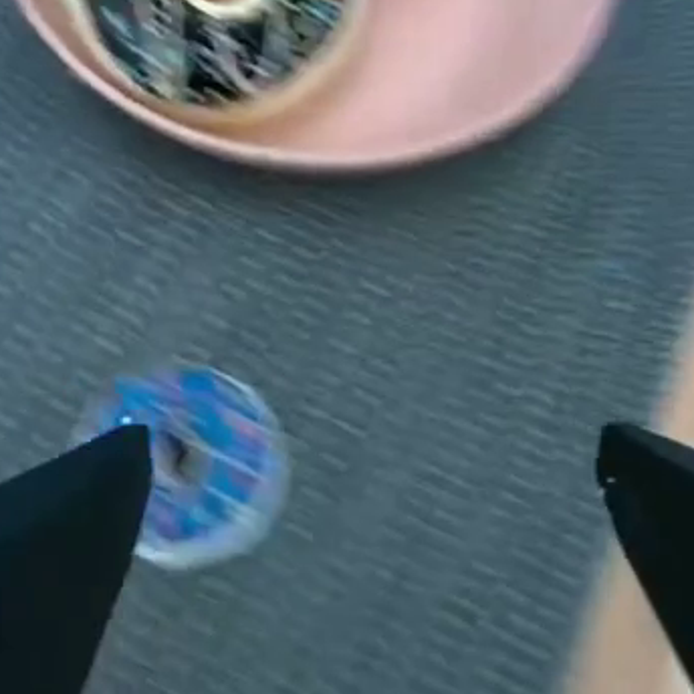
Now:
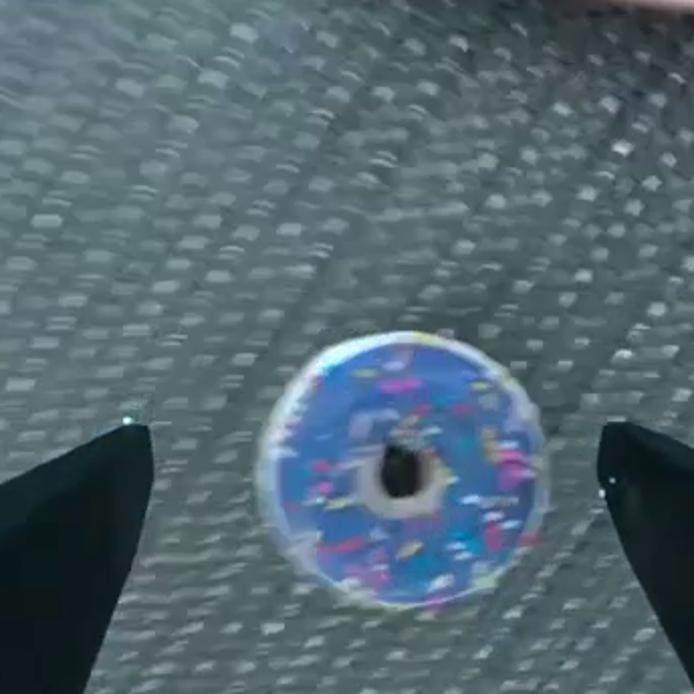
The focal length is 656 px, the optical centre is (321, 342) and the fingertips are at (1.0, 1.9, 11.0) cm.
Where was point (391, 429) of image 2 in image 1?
[168, 422]
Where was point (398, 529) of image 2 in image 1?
[187, 495]
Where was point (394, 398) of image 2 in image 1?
[167, 400]
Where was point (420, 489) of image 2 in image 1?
[197, 469]
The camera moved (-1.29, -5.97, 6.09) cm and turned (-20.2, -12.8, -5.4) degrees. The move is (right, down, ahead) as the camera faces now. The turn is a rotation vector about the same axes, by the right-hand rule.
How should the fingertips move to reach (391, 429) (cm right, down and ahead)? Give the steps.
In image 1: (168, 422)
Lens distortion: small
With the camera's turn undone = (168, 422) rotated by (20.2, 12.8, 5.4) degrees = (321, 180)
Parallax in y = 180 − 429 = -249 px
Pixels from centre = 180 − 342 = -162 px
Depth = (focal length × move down − pixels from centre × move ahead) ÷ parallax = (656 × (-5.97) − (-162) × 6.09) ÷ (-249) = (-3916.32 − (-986.58)) ÷ (-249) = -2929.74 ÷ (-249) = 11.8 cm
Right of the camera = (x − centre x) × depth ÷ focal length = (391 − 321) × 11.8 ÷ 656 = 1.3 cm
Down from the camera = (y − centre y) × depth ÷ focal length = (429 − 342) × 11.8 ÷ 656 = 1.6 cm
Offset = (right, down, depth) − fingertips = (1.3, 1.6, 11.8) − (1.0, 1.9, 11.0) = (0.3, -0.3, 0.8) cm
Between the fingers? maybe
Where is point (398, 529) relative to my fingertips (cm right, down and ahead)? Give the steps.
In image 1: (187, 495)
Lens distortion: small
With the camera's turn undone = (187, 495) rotated by (20.2, 12.8, 5.4) degrees = (335, 253)
Parallax in y = 253 − 529 = -276 px
Pixels from centre = 253 − 342 = -89 px
Depth = (focal length × move down − pixels from centre × move ahead) ÷ parallax = (656 × (-5.97) − (-89) × 6.09) ÷ (-276) = (-3916.32 − (-542.01)) ÷ (-276) = -3374.31 ÷ (-276) = 12.2 cm
Right of the camera = (x − centre x) × depth ÷ focal length = (398 − 321) × 12.2 ÷ 656 = 1.4 cm
Down from the camera = (y − centre y) × depth ÷ focal length = (529 − 342) × 12.2 ÷ 656 = 3.5 cm
Offset = (right, down, depth) − fingertips = (1.4, 3.5, 12.2) − (1.0, 1.9, 11.0) = (0.4, 1.6, 1.2) cm
Between the fingers? no
